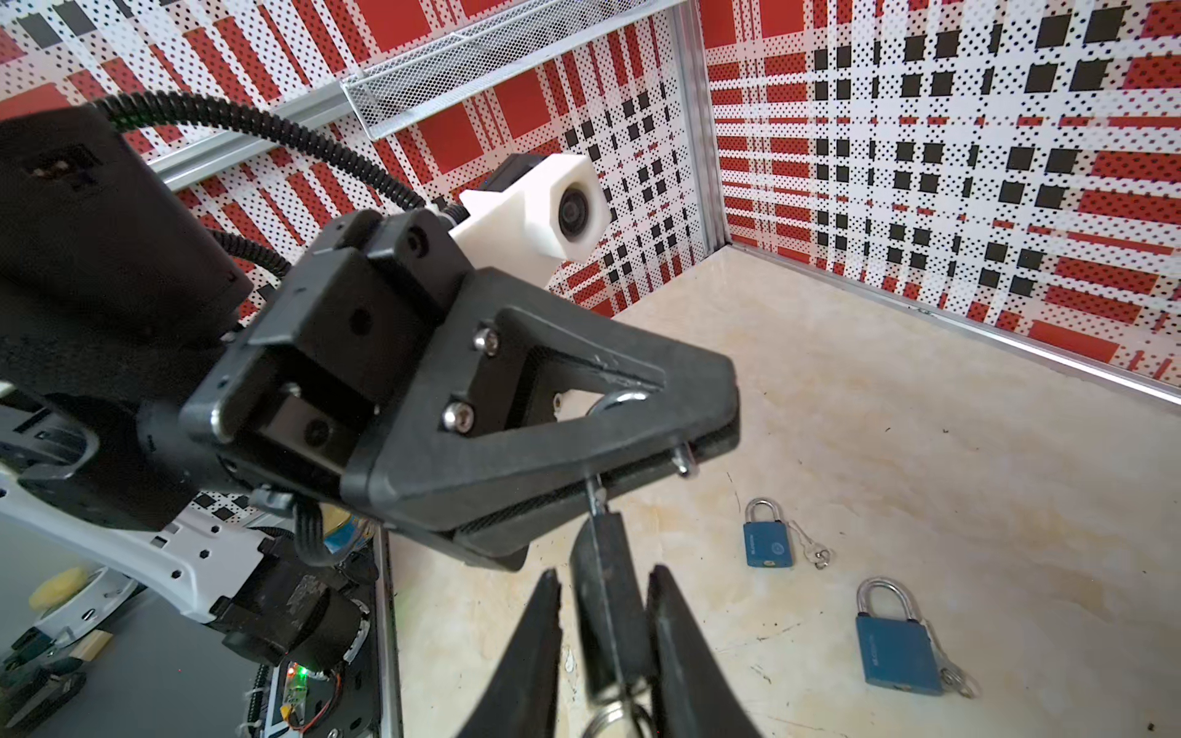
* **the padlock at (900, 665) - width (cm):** 4.7
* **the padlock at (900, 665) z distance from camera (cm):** 28.7
